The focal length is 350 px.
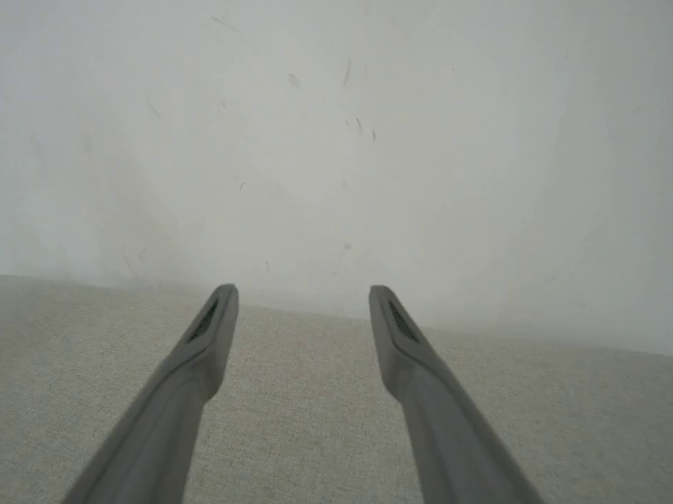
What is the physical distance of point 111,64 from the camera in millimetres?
426

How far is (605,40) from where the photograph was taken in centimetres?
34.3

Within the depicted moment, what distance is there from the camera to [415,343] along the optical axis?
87 mm

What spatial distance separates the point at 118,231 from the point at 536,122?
0.62 m

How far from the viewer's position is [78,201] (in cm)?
54.0

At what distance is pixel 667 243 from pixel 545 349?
20.0 centimetres

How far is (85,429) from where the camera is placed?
0.24m

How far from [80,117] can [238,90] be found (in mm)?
260

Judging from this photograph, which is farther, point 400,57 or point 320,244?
point 320,244

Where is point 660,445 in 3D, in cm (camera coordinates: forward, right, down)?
(27.5, 25.0, 15.0)

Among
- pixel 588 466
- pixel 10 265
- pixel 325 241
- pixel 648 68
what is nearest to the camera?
pixel 588 466

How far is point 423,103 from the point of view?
1.293 feet

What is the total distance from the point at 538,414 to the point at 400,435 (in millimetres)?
121

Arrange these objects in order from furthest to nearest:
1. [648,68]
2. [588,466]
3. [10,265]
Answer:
[10,265] → [648,68] → [588,466]

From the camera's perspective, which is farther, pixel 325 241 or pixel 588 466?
pixel 325 241

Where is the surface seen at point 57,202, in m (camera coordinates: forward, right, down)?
(0.550, -0.483, -0.086)

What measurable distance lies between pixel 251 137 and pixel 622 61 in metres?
0.40

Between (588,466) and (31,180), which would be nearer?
(588,466)

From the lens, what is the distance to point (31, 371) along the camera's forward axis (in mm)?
287

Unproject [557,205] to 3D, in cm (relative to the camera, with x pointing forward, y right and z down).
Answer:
(42.2, 25.6, -5.4)

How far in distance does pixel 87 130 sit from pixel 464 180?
1.750ft

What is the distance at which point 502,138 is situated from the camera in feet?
1.31

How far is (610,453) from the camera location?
0.26 meters
